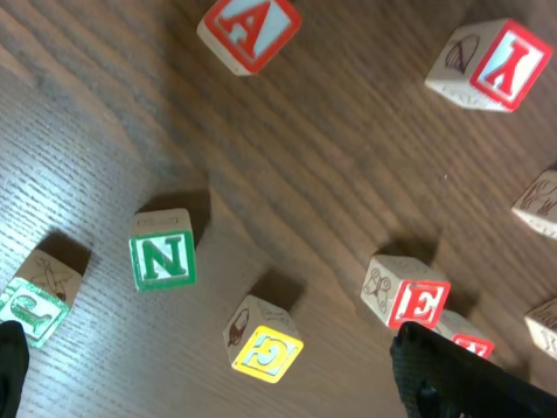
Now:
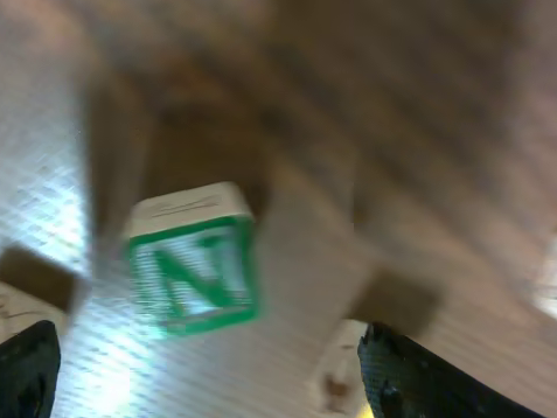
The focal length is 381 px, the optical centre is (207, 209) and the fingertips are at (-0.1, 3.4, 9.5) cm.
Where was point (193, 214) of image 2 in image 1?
[165, 226]
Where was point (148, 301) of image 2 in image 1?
[135, 270]
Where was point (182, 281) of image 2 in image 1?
[155, 261]
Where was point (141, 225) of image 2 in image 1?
[137, 230]
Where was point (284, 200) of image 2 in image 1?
[217, 223]
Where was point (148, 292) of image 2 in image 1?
[136, 266]
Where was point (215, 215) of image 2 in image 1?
[177, 228]
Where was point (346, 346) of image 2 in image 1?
[245, 309]
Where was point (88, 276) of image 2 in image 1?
[97, 253]
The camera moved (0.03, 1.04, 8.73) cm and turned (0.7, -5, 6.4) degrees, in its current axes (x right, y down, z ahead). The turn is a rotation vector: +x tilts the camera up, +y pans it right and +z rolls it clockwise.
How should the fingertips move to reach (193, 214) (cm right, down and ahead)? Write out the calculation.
In image 1: (165, 226)
Lens distortion: small
With the camera's turn undone = (165, 226) rotated by (-0.7, 5, -6.4) degrees = (201, 233)
Disparity in y = 233 - 214 = 19 px
Pixels from centre = 233 - 209 = 24 px
Depth = (focal length * move down - pixels from centre * move ahead) / disparity = (381 * 1.04 - 24 * 8.73) / 19 = (396.24 - 209.52) / 19 = 186.72 / 19 = 9.8 cm
Right of the camera = (x - centre x) * depth / focal length = (193 - 207) * 9.8 / 381 = -0.4 cm
Down from the camera = (y - centre y) * depth / focal length = (214 - 209) * 9.8 / 381 = 0.1 cm
Offset = (right, down, depth) - fingertips = (-0.4, 0.1, 9.8) - (-0.1, 3.4, 9.5) = (-0.3, -3.3, 0.3) cm
Between the fingers? no
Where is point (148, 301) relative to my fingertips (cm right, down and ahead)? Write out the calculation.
In image 1: (135, 270)
Lens distortion: small
With the camera's turn undone = (135, 270) rotated by (-0.7, 5, -6.4) degrees = (176, 280)
Disparity in x = 176 - 148 = 28 px
Pixels from centre = 176 - 207 = -31 px
Depth = (focal length * move right - pixels from centre * move ahead) / disparity = (381 * 0.03 - (-31) * 8.73) / 28 = (11.43 - (-270.63)) / 28 = 282.06 / 28 = 10.1 cm
Right of the camera = (x - centre x) * depth / focal length = (148 - 207) * 10.1 / 381 = -1.6 cm
Down from the camera = (y - centre y) * depth / focal length = (301 - 209) * 10.1 / 381 = 2.4 cm
Offset = (right, down, depth) - fingertips = (-1.6, 2.4, 10.1) - (-0.1, 3.4, 9.5) = (-1.5, -1.0, 0.6) cm
Between the fingers? maybe
